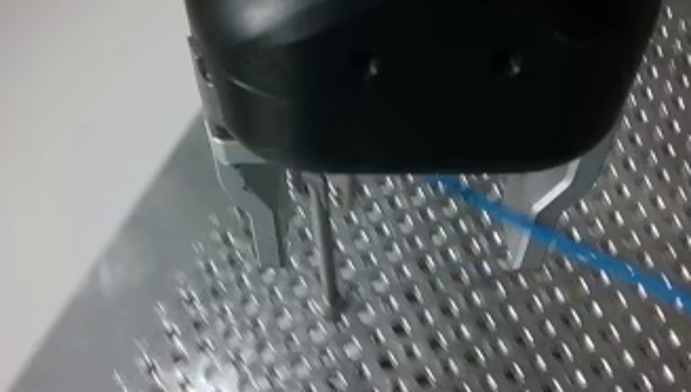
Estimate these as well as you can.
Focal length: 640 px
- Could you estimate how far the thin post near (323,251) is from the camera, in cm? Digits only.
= 29.8
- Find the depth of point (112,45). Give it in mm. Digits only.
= 457
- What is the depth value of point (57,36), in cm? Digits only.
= 46.1
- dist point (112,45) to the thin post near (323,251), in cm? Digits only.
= 25.7
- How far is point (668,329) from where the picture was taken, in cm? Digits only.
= 33.1
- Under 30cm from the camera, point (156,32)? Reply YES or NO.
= NO
